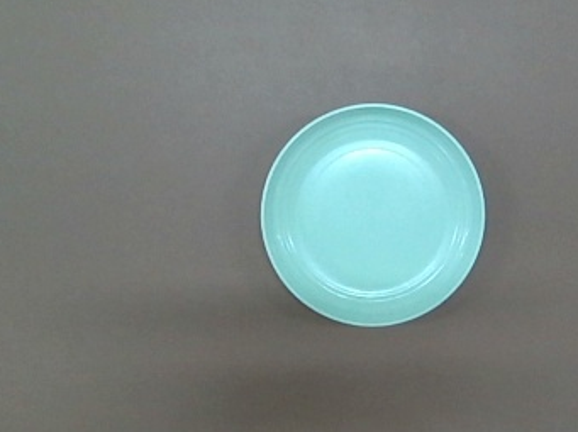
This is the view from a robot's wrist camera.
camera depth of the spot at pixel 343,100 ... 59.1 centimetres
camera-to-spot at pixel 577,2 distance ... 56.8 centimetres
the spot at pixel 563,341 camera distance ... 60.0 centimetres
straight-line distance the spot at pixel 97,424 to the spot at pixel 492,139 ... 45.8 centimetres
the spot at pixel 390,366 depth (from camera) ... 61.3 centimetres
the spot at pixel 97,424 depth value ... 63.7 centimetres
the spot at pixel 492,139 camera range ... 58.6 centimetres
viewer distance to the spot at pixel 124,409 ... 63.4 centimetres
